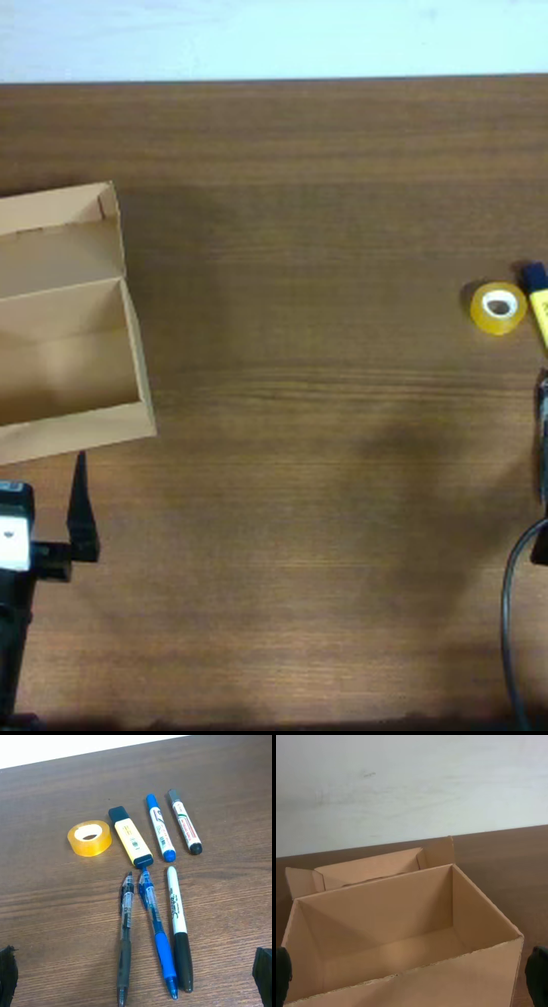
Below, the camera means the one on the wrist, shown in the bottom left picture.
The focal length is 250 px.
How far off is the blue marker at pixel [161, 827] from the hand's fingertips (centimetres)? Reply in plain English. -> The gap between the jaw tips and the blue marker at pixel [161, 827] is about 24.6 centimetres.
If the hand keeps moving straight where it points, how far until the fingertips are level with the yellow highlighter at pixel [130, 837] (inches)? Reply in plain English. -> Along the tool axis, the yellow highlighter at pixel [130, 837] sits beyond the tool tip by 9.1 inches.
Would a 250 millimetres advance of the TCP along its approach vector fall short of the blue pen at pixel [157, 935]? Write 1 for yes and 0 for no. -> 0
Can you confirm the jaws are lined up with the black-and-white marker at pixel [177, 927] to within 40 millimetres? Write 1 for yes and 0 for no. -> 0
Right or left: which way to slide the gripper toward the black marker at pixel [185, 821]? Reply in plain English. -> With respect to the fingers, the black marker at pixel [185, 821] is located on the right.
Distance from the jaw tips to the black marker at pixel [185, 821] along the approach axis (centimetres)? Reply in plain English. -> Projected onto the approach axis, the distance from the fingertips to the black marker at pixel [185, 821] comes to 25.2 centimetres.
